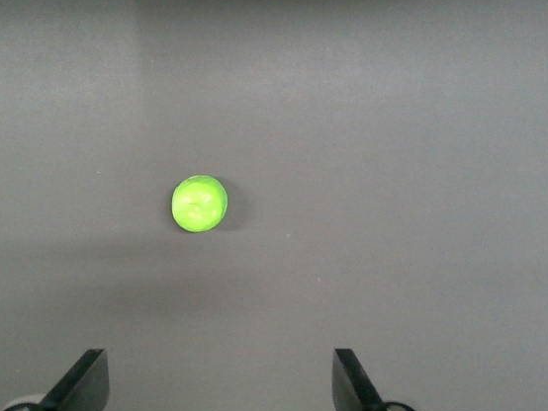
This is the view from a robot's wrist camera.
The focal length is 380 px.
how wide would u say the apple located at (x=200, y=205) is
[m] Maybe 0.075 m.
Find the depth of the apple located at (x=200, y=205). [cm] Approximately 49.4 cm.
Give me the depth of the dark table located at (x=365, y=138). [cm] The dark table located at (x=365, y=138) sits about 53.8 cm away.
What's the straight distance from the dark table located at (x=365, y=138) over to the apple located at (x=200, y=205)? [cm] Approximately 25.2 cm.
